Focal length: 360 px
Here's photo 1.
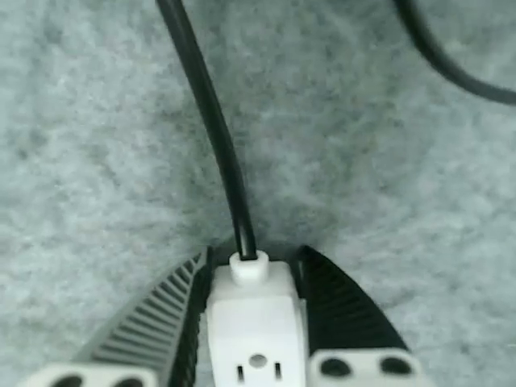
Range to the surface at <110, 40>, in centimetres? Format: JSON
{"value_cm": 8.6}
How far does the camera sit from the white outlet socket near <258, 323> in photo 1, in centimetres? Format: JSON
{"value_cm": 10.2}
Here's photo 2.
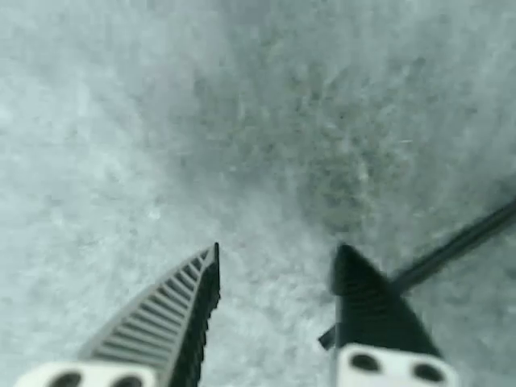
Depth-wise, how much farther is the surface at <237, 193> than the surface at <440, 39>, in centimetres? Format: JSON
{"value_cm": 3.3}
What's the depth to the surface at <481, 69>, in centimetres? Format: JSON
{"value_cm": 11.2}
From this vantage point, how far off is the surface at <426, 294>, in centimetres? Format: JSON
{"value_cm": 13.3}
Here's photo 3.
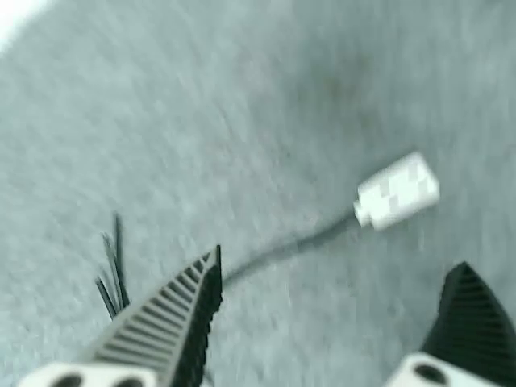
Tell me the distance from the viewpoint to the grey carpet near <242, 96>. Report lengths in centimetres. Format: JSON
{"value_cm": 30.8}
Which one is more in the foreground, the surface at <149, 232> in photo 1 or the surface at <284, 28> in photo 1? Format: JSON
{"value": "surface at <284, 28> in photo 1"}
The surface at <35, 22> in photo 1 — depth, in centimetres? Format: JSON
{"value_cm": 8.4}
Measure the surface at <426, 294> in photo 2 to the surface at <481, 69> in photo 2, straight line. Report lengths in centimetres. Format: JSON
{"value_cm": 7.8}
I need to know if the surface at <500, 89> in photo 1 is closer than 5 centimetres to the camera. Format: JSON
{"value": false}
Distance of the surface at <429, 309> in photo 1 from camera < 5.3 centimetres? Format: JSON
{"value": false}
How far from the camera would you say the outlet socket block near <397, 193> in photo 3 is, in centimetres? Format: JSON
{"value_cm": 27.5}
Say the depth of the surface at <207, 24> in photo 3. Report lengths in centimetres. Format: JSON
{"value_cm": 31.7}
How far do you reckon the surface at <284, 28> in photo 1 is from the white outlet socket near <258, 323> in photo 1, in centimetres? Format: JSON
{"value_cm": 7.7}
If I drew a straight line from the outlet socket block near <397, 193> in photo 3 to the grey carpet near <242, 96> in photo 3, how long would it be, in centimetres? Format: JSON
{"value_cm": 14.7}
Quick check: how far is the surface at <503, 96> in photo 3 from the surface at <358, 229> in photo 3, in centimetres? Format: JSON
{"value_cm": 13.8}
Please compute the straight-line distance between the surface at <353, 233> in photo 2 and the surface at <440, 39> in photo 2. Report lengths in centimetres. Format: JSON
{"value_cm": 7.0}
